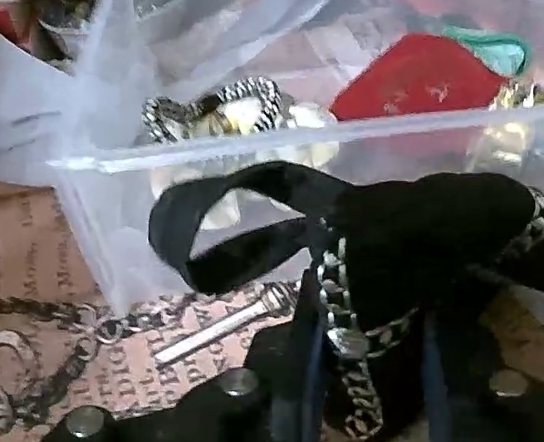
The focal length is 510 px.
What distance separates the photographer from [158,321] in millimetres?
189

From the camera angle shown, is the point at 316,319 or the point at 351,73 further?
the point at 351,73

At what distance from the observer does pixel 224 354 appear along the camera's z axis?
0.181 metres

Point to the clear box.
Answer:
(376,86)

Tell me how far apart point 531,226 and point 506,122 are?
1.99 inches

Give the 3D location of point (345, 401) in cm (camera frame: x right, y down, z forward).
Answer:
(1.6, 4.3, 11.4)

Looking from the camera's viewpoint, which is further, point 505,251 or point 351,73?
point 351,73

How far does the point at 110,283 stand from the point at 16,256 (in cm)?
7.0

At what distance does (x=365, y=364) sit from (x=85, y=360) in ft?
0.387

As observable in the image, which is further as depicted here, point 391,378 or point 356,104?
point 356,104

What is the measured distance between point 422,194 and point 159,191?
0.244ft

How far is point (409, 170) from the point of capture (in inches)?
6.17

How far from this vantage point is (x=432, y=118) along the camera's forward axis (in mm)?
144

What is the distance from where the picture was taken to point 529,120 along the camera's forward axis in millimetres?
147

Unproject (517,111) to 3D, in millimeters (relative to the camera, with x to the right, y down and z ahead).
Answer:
(78, -34, 148)

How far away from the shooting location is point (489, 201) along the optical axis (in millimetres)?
107

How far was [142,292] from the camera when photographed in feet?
0.607

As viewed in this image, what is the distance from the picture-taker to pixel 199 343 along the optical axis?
184mm
